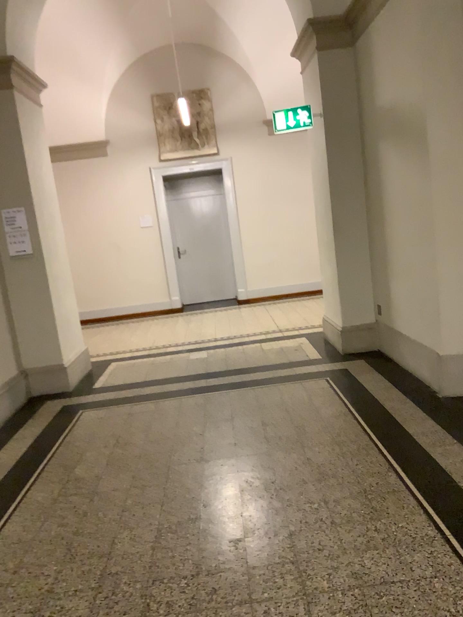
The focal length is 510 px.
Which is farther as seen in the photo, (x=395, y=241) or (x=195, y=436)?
(x=395, y=241)

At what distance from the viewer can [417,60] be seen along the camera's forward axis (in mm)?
3350

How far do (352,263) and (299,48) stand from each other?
6.65 feet

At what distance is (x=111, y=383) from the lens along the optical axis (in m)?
4.77

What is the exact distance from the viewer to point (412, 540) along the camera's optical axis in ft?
6.80

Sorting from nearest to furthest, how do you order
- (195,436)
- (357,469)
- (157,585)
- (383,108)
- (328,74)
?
(157,585)
(357,469)
(195,436)
(383,108)
(328,74)

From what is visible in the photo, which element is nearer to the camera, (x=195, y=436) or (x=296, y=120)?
(x=195, y=436)

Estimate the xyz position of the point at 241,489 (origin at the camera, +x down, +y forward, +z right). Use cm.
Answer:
(96, 262, 5)

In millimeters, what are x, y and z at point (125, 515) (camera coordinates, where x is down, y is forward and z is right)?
(1047, 2512, -514)

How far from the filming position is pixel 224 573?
202 centimetres

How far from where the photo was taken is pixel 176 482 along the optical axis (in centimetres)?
279

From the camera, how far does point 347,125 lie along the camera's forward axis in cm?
466

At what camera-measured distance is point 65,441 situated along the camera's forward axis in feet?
11.6

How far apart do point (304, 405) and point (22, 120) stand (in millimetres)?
3514

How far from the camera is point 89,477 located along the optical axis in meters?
2.96

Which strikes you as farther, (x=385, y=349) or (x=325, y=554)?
(x=385, y=349)

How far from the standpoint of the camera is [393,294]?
427 centimetres

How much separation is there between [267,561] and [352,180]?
3.58 m

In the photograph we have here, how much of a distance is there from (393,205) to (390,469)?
218cm

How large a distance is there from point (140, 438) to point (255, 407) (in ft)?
2.82

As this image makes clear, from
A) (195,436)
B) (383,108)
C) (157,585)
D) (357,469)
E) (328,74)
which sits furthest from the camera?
(328,74)

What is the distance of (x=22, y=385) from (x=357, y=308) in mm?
3152

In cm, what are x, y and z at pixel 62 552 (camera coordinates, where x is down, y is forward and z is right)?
(112, 229, -75)
